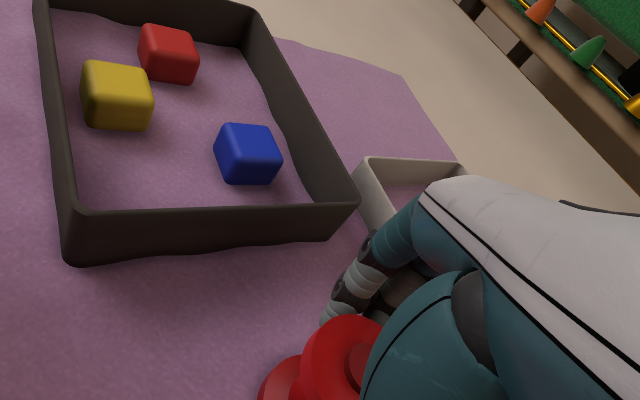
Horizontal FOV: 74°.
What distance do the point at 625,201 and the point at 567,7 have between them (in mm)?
1098

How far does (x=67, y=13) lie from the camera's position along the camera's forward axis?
282 mm

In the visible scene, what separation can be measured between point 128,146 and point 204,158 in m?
0.044

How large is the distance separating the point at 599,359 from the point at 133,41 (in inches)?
12.88

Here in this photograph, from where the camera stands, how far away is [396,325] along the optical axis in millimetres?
93

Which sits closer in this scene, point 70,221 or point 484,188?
point 484,188

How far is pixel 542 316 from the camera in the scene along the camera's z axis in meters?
0.064

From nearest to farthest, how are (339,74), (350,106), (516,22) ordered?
(350,106)
(339,74)
(516,22)

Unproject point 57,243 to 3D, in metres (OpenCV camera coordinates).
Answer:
(-0.115, 0.019, 0.185)

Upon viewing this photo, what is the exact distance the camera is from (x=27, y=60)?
0.792 feet

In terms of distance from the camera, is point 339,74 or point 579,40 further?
point 579,40

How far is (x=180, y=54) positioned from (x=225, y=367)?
197 millimetres

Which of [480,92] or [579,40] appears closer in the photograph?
[480,92]

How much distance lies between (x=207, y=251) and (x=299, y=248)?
0.057 metres

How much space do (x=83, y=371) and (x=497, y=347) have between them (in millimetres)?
159

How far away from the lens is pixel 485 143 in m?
0.521

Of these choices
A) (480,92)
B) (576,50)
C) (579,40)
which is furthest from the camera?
(579,40)

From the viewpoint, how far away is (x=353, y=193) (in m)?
0.252

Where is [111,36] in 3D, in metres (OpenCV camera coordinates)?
(-0.144, -0.113, 0.291)

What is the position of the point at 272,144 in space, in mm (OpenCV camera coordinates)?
(-30, -34, 262)

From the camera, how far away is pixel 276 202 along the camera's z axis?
10.57 inches

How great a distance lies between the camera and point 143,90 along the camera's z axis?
0.775ft

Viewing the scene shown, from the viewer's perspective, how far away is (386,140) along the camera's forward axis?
401mm
